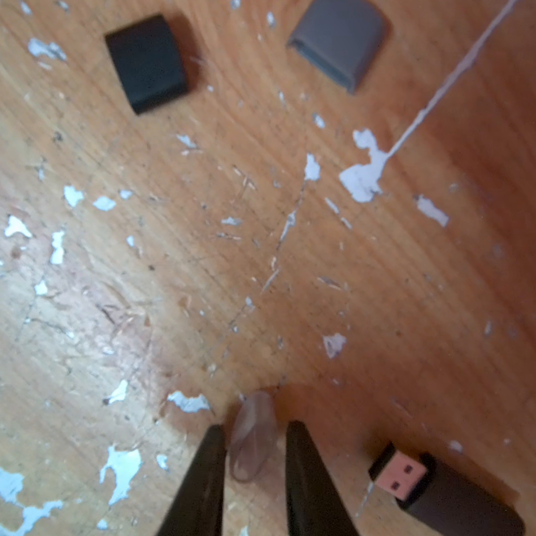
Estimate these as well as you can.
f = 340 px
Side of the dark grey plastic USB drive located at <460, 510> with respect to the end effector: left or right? right
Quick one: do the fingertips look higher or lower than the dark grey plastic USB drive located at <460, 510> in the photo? higher
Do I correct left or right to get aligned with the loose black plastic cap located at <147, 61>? left
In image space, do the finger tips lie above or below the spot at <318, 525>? above
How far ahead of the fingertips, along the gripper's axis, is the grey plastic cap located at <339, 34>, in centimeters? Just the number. 3.0
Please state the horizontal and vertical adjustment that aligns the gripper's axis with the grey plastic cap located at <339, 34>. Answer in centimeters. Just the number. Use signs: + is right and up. [1.8, 9.5]
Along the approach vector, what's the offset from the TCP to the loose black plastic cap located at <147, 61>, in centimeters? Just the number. 2.4
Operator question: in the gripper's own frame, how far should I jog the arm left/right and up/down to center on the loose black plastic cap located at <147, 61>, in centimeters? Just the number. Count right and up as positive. [-2.6, 8.9]
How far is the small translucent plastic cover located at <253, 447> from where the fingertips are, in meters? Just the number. 0.003
